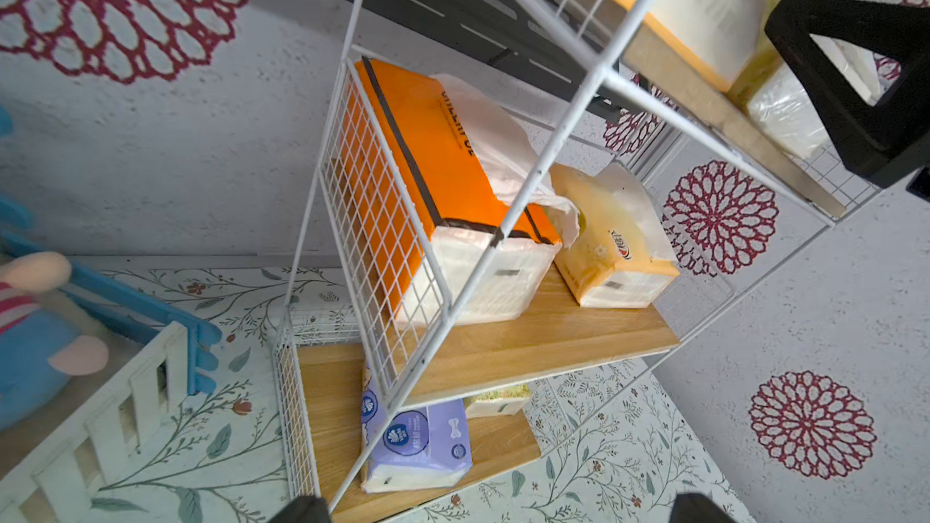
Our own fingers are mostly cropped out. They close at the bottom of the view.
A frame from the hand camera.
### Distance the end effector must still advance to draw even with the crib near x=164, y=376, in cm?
18.5 centimeters

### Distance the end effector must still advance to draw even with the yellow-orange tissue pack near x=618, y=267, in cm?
21.3 centimeters

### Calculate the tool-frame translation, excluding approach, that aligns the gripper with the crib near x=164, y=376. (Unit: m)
Left: 0.278 meters and down: 0.103 meters

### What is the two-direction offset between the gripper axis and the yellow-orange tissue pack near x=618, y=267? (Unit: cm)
Right: 8.4 centimeters and down: 2.6 centimeters

